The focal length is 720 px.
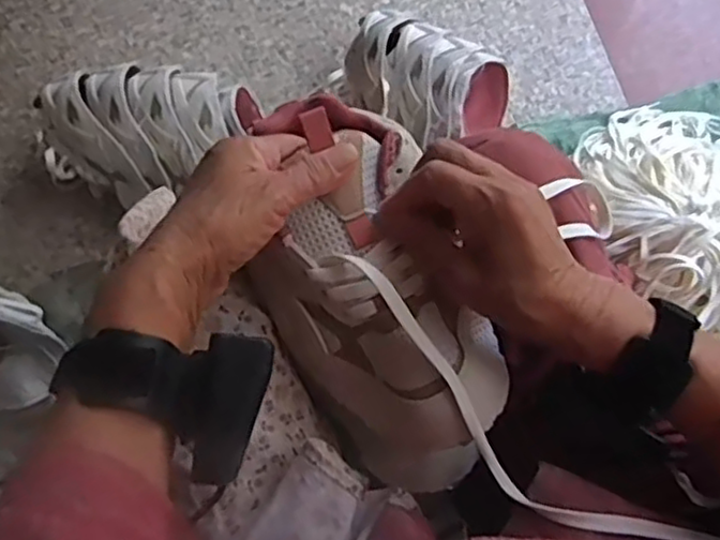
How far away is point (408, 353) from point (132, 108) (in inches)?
23.42

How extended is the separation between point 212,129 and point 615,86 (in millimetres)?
576

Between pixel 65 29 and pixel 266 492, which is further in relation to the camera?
pixel 65 29

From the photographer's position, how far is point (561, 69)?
3.443ft

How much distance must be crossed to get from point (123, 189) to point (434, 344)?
60.8cm

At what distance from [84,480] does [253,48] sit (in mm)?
846

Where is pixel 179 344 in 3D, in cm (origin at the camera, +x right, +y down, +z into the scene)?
(-8.8, 3.6, 35.4)

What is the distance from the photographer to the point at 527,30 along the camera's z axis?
107.1 centimetres

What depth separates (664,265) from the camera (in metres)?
0.807

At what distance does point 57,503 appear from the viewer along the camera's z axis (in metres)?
0.293

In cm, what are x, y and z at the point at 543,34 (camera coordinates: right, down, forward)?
(27.2, -34.8, 107.0)

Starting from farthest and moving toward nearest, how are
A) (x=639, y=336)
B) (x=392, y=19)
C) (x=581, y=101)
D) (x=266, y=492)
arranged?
(x=581, y=101), (x=392, y=19), (x=266, y=492), (x=639, y=336)

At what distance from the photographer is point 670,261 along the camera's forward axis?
0.805m

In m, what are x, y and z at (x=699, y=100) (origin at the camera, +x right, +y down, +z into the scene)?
(0.483, -0.242, 1.027)

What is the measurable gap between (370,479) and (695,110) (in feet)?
2.705

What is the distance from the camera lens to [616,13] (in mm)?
1090

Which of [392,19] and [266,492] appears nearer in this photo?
[266,492]

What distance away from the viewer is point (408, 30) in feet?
3.002

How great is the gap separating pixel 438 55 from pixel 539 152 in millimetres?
433

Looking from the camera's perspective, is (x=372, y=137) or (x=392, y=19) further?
(x=392, y=19)

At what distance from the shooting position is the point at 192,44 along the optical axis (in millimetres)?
1041

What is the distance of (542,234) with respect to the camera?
38.5 centimetres

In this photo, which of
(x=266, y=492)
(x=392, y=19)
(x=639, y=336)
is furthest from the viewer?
(x=392, y=19)
